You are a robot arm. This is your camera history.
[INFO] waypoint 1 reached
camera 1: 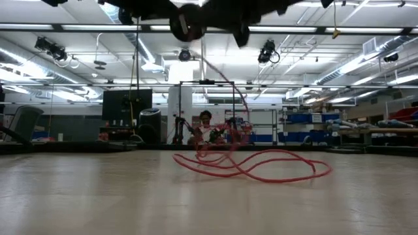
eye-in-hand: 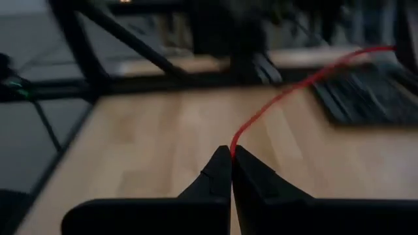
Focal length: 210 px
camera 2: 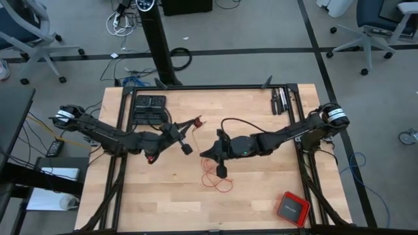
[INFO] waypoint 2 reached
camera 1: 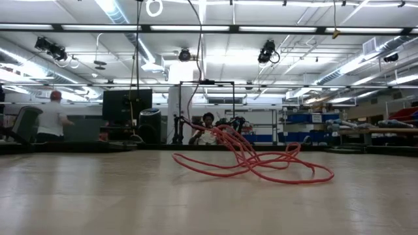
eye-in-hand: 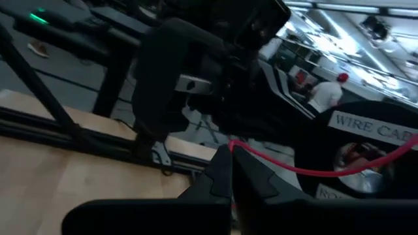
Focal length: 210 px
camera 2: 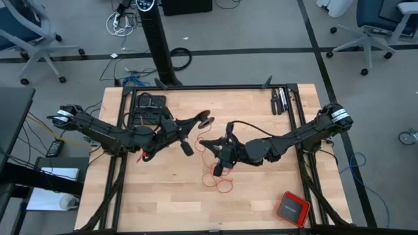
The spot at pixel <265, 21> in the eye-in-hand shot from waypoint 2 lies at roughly 17.6 cm from the camera.
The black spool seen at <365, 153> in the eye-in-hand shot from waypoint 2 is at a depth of 13.0 cm.
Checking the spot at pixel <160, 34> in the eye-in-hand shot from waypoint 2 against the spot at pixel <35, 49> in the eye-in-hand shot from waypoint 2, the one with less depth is the spot at pixel <160, 34> in the eye-in-hand shot from waypoint 2.
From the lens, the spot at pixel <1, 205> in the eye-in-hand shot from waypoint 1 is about 31.5 cm away.
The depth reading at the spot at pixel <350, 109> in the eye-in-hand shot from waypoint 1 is 42.1 cm.
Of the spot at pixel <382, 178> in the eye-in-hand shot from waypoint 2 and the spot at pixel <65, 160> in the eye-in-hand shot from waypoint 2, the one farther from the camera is the spot at pixel <65, 160> in the eye-in-hand shot from waypoint 2.
